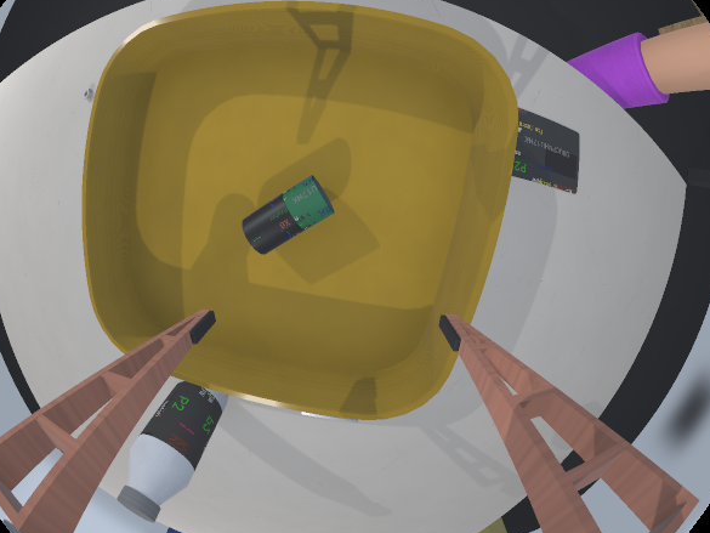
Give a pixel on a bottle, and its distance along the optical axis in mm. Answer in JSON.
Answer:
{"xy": [170, 448], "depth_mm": 127}

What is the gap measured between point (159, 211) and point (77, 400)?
0.16 metres

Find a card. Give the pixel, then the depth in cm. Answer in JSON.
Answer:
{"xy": [546, 152], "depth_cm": 15.7}

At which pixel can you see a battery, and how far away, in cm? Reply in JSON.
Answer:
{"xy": [287, 215], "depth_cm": 14.1}

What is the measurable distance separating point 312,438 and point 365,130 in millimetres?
275

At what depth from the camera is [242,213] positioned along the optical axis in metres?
0.17

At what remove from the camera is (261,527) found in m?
0.33

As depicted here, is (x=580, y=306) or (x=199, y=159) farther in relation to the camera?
(x=580, y=306)

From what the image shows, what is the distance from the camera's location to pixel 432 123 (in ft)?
0.50

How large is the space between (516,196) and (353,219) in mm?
121

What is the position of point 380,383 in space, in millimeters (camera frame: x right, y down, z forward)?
(19, 87, 187)

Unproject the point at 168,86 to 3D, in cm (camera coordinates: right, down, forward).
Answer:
(-13.9, -13.4, 13.5)

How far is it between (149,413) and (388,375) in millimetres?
298

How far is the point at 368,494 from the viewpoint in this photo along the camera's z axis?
273mm

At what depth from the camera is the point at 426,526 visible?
13.07 inches

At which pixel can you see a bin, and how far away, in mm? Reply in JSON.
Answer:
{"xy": [256, 132], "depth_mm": 151}

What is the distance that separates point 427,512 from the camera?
0.31m

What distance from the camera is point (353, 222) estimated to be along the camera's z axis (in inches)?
6.66

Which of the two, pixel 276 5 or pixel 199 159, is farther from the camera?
pixel 199 159

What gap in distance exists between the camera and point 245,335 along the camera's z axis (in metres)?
0.19

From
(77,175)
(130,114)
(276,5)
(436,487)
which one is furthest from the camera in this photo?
(436,487)
